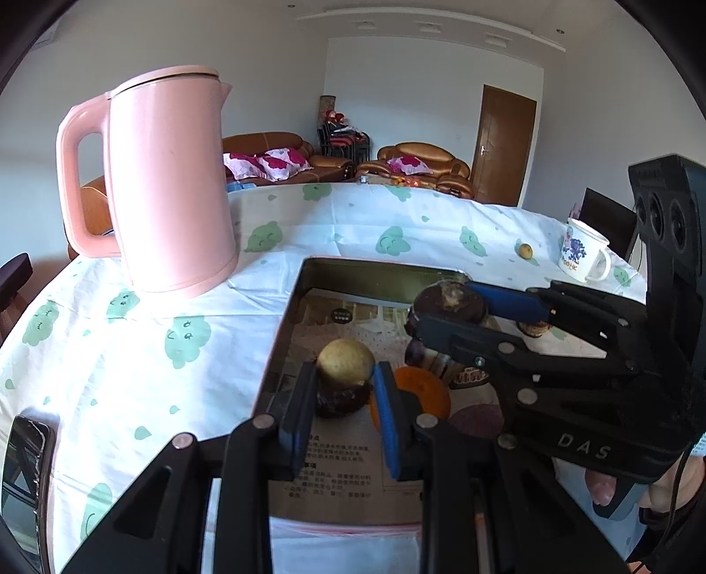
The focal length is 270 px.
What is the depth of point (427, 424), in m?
0.076
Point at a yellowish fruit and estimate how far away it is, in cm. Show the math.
Pixel: (347, 363)
Edges: (340, 338), (351, 387)
Size in the image = √((351 - 340)² + (387 - 338)²) = 50 px
Real size ≈ 2.3 cm
Distance = focal length × real size / size in the image = 270 × 2.3 / 50 = 12.4 cm
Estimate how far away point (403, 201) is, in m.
0.399
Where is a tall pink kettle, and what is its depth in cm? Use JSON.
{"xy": [158, 124], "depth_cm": 14.6}
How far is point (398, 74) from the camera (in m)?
3.058
